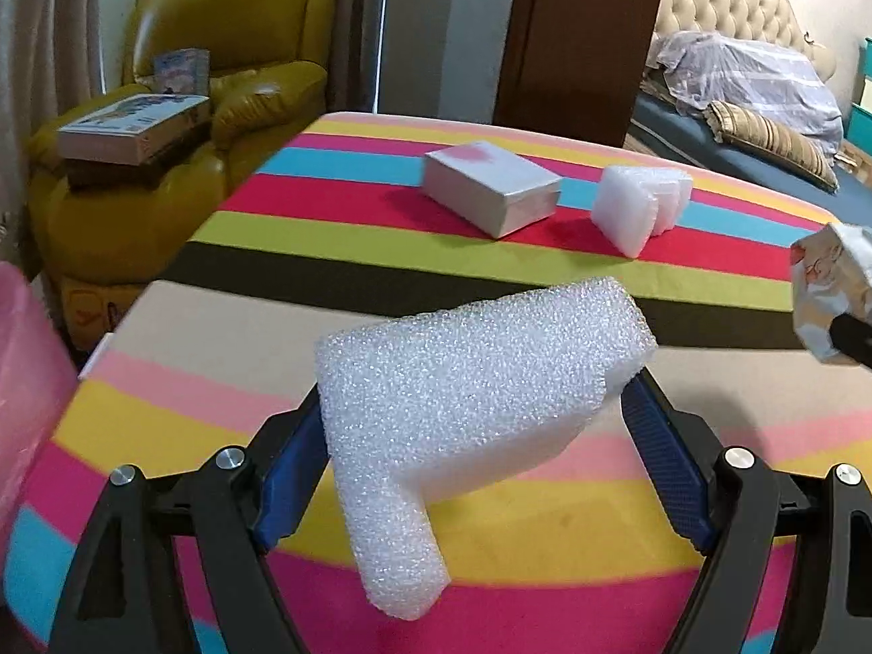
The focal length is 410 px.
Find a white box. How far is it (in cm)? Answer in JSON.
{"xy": [492, 188], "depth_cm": 27.8}
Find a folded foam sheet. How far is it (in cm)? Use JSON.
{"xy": [642, 204], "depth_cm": 27.6}
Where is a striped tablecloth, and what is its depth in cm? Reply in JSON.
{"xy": [351, 241], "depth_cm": 26.8}
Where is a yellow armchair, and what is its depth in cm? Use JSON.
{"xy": [216, 47], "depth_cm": 101.6}
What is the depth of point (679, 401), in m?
0.196
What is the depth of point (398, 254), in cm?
26.4
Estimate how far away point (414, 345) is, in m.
0.090
